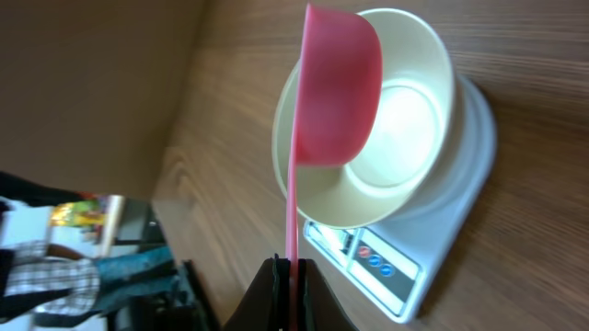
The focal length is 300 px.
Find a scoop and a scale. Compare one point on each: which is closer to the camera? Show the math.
Scoop: pixel (340, 78), depth ~ 12.2 cm
Scale: pixel (387, 254), depth ~ 27.0 cm
Compare the depths: 12.2 < 27.0
Answer: scoop
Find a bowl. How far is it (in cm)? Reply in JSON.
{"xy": [351, 194], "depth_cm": 28.3}
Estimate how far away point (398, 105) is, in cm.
25.9
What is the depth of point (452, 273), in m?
0.246
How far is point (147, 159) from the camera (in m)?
0.907
